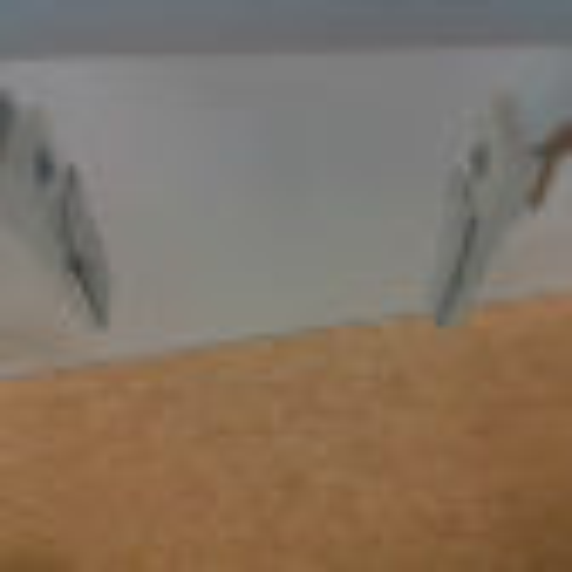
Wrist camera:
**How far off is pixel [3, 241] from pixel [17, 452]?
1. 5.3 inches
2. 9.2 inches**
1.

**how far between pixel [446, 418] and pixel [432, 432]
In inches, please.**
0.5 inches

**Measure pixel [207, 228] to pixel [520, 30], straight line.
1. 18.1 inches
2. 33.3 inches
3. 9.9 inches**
3.

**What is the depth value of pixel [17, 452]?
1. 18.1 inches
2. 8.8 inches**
1.

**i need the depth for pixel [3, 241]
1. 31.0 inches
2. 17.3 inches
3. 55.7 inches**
2.

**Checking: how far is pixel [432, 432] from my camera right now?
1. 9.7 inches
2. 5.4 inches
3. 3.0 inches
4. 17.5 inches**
4.

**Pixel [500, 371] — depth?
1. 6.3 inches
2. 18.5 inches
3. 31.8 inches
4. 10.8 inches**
2.

